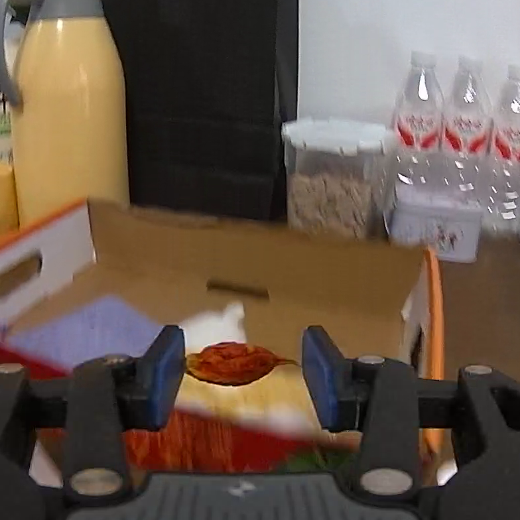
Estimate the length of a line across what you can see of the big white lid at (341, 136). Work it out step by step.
Actual size ≈ 12.4 cm
Endpoints: (282, 130), (393, 143)
Size in the image = √((393 - 282)² + (143 - 130)²) = 112 px
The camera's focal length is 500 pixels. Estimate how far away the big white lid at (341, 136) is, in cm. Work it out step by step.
Distance from the camera = focal length · actual size / size in the image = 500 · 12.4 / 112 = 55.4 cm
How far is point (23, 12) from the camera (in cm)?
60.0
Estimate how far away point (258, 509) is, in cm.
5.1
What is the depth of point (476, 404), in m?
0.08
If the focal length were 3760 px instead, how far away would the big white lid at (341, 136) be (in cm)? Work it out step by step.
Distance from the camera = focal length · actual size / size in the image = 3760 · 12.4 / 112 = 416.3 cm
